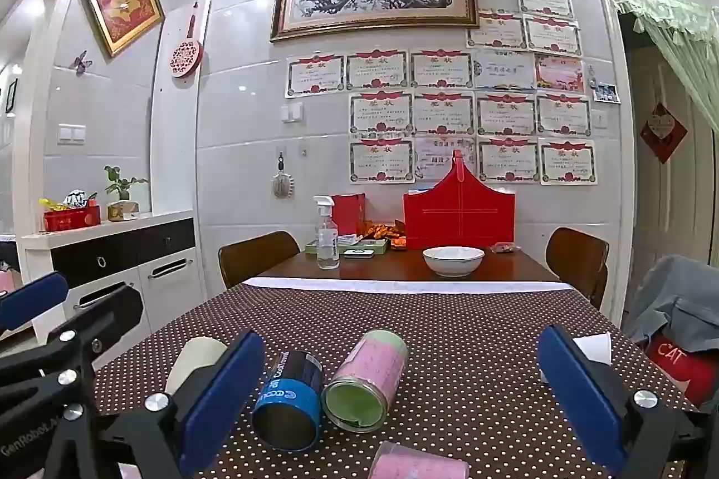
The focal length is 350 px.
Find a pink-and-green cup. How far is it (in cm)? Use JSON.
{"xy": [363, 383], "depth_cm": 31.2}
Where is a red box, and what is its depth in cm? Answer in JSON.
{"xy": [458, 217], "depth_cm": 124.4}
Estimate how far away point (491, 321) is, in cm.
59.1
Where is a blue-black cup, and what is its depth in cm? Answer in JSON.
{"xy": [287, 402], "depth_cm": 27.0}
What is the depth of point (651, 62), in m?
1.725
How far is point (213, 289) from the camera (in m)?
1.609
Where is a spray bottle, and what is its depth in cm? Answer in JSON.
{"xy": [327, 235], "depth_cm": 100.5}
